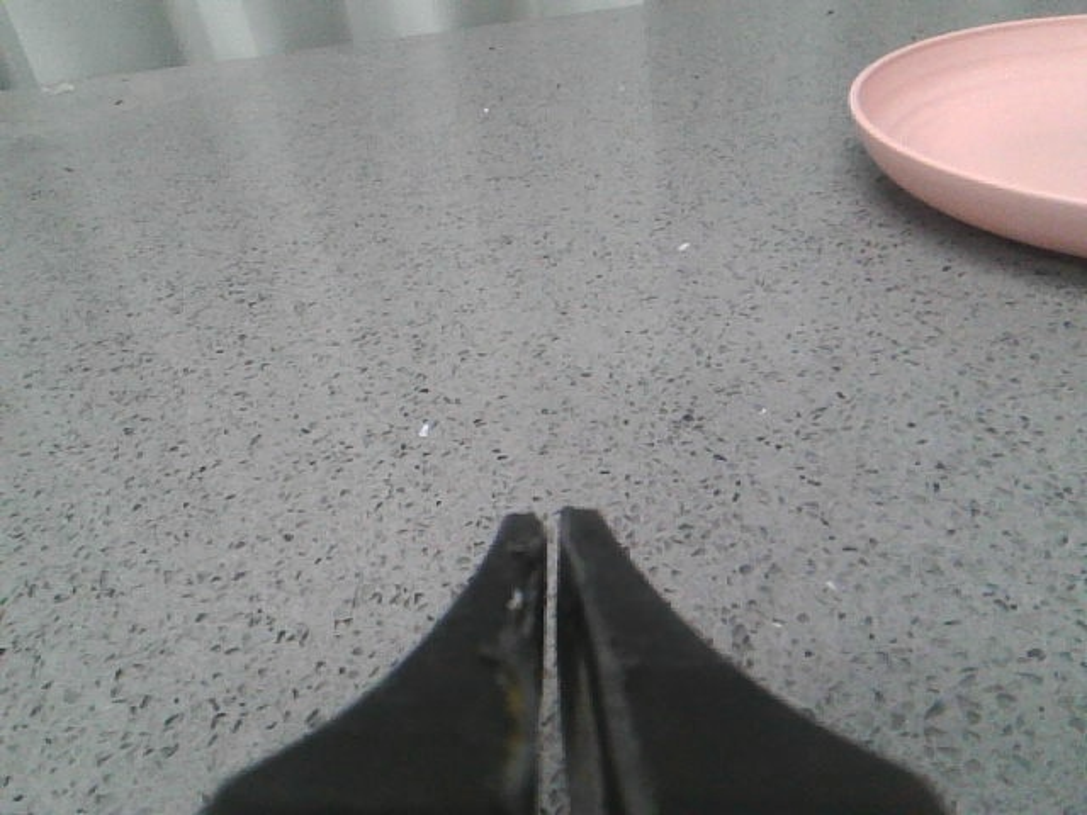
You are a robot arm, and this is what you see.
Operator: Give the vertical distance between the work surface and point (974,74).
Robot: 1.6 centimetres
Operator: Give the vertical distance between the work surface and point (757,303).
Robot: 0.0 centimetres
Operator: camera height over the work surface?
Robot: 13.4 centimetres
